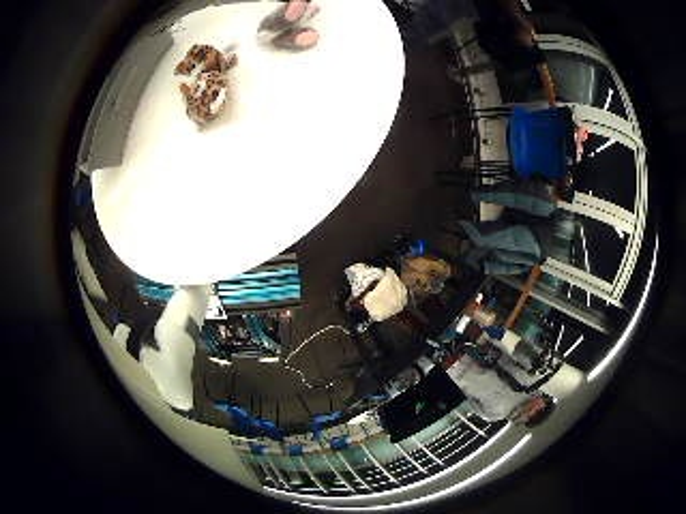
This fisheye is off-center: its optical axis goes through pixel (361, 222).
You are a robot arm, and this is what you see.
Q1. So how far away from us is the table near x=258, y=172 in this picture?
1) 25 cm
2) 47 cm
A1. 1) 25 cm

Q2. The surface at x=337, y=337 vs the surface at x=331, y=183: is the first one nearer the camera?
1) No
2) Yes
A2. 1) No

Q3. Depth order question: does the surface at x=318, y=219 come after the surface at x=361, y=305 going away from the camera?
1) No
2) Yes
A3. 1) No

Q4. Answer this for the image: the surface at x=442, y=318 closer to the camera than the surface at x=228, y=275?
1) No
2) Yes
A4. 1) No

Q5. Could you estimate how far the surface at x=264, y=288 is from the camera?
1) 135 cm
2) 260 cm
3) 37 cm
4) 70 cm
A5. 3) 37 cm

